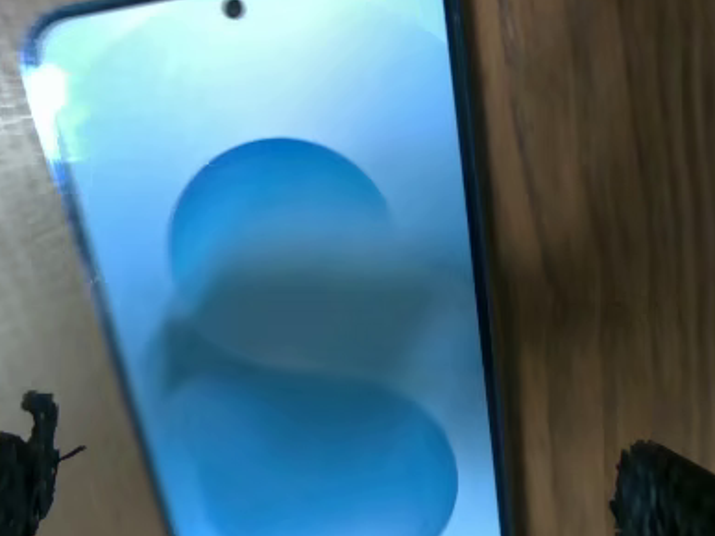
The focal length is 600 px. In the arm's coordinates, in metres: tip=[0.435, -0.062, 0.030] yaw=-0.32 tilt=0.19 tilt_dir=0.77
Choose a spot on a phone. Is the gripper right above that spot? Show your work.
Phone: pixel (289, 280)
Going straight down, the gripper lands at: (313, 381)
Offset right in the image ~ -0.004 m
Offset up in the image ~ 0.023 m
Image right, in the arm's axes = (cos(yaw), sin(yaw)) = (cos(-0.32), sin(-0.32)) = (0.949, -0.315)
Image up, in the arm's axes = (-sin(yaw), cos(yaw)) = (0.315, 0.949)
Move = offset right * image right + offset up * image up = -0.004 * (0.949, -0.315) + 0.023 * (0.315, 0.949) = (0.003, 0.023) m
Target = tip + move = (0.435, -0.062) + (0.003, 0.023) = (0.438, -0.039) m
Length of the move = sqrt(0.003**2 + 0.023**2) = 0.023 m
Lined up (within 0.02 m)? 0.023 >= 0.02, so no
